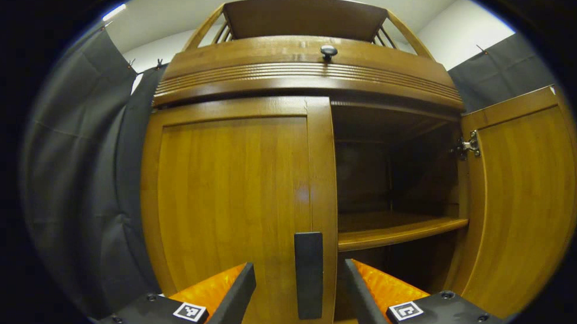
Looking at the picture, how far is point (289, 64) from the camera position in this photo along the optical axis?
10.31 inches

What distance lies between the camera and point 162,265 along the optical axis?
19.9cm

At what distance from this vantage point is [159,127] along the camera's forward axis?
0.787 feet

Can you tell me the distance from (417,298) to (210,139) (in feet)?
0.918

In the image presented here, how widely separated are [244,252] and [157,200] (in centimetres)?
15.0

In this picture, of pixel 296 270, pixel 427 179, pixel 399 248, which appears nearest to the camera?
pixel 296 270

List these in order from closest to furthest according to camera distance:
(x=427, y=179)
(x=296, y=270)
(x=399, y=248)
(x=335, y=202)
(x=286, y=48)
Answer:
1. (x=296, y=270)
2. (x=335, y=202)
3. (x=286, y=48)
4. (x=427, y=179)
5. (x=399, y=248)

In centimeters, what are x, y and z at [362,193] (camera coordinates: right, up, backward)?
(24.3, -11.3, -57.5)

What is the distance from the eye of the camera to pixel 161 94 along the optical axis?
0.252 metres

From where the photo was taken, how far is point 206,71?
0.262m

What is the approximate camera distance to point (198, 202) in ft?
0.731

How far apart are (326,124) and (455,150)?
0.287m

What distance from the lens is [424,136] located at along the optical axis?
381mm

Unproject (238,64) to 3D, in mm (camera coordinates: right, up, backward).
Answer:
(-83, 182, -263)

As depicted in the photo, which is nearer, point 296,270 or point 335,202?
point 296,270

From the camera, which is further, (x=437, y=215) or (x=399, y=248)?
(x=399, y=248)

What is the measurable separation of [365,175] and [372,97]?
38.6 cm

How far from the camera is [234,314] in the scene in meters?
0.074

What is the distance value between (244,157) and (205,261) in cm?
17.2

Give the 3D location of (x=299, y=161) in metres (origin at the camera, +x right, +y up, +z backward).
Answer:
(0.014, 0.001, -0.235)

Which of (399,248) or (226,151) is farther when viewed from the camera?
(399,248)

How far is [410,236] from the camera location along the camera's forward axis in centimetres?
22.4

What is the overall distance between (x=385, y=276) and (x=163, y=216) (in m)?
0.274
